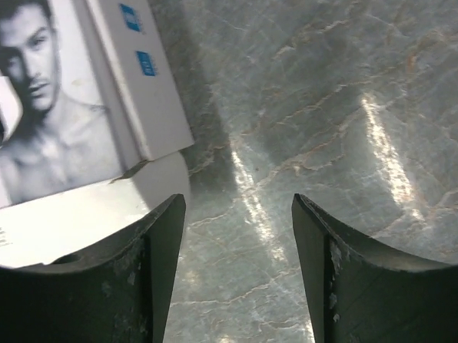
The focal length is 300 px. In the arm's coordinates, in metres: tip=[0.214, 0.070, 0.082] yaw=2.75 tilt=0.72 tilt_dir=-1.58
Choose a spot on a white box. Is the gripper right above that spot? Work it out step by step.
White box: at (91, 107)
Going straight down, the gripper lands at: (269, 169)
Gap right in the image ≈ -0.078 m
Gap up in the image ≈ 0.046 m
Image right, in the arm's axes = (cos(yaw), sin(yaw)) = (cos(2.75), sin(2.75)) = (-0.924, 0.382)
Image up, in the arm's axes = (-sin(yaw), cos(yaw)) = (-0.382, -0.924)
Move = gap right × image right + gap up × image up = -0.078 × (-0.924, 0.382) + 0.046 × (-0.382, -0.924) = (0.054, -0.072) m
New position = tip + move = (0.214, 0.070) + (0.054, -0.072) = (0.268, -0.002) m
Distance to move = √(0.054² + (-0.072)²) = 0.090 m
Lined up (within 0.02 m)? 0.090 ≥ 0.02, so no
